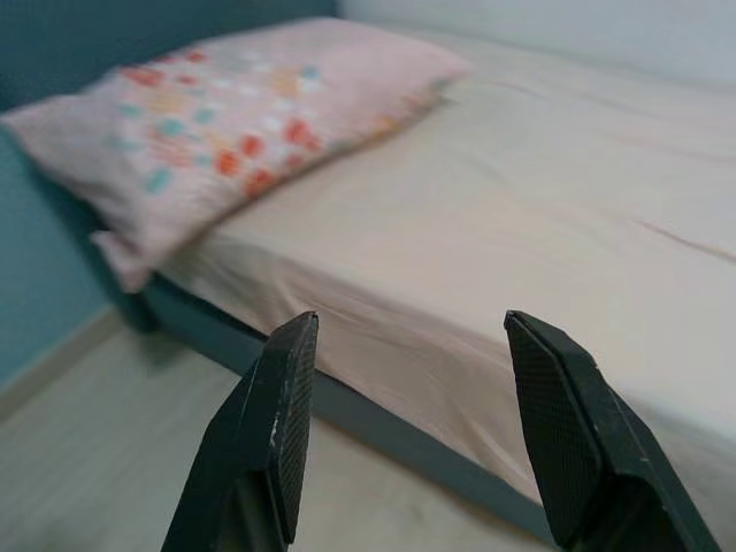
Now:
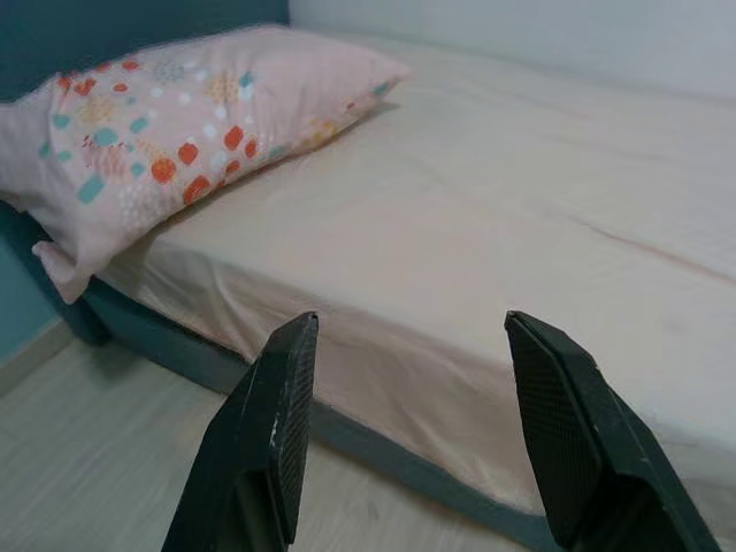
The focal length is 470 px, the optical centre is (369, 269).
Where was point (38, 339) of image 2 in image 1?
[91, 325]
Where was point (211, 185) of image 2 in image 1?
[271, 179]
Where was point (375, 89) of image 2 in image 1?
[434, 84]
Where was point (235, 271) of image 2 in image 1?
[294, 267]
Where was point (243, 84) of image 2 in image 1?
[304, 77]
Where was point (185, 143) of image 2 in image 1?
[248, 135]
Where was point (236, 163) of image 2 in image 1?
[296, 157]
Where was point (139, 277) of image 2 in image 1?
[196, 270]
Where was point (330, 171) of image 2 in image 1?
[388, 168]
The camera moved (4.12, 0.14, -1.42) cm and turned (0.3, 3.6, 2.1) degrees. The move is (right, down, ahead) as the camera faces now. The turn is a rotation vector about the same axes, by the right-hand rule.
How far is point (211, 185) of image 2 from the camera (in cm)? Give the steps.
In image 1: (271, 179)
Lens distortion: small
With the camera's turn undone = (271, 179) rotated by (-0.3, -3.6, -2.1) degrees = (237, 184)
Shift in x = 237 − 211 = 26 px
Pixels from centre = 237 − 369 = -132 px
Depth = (focal length × move right − pixels from centre × move ahead) / shift = (470 × 4.12 − (-132) × (-1.42)) / 26 = (1936.4 − 187.44) / 26 = 1748.96 / 26 = 67.3 cm
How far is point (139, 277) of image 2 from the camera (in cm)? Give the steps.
In image 1: (196, 270)
Lens distortion: small
With the camera's turn undone = (196, 270) rotated by (-0.3, -3.6, -2.1) degrees = (162, 280)
Shift in x = 162 − 139 = 23 px
Pixels from centre = 162 − 369 = -207 px
Depth = (focal length × move right − pixels from centre × move ahead) / shift = (470 × 4.12 − (-207) × (-1.42)) / 23 = (1936.4 − 293.94) / 23 = 1642.46 / 23 = 71.4 cm
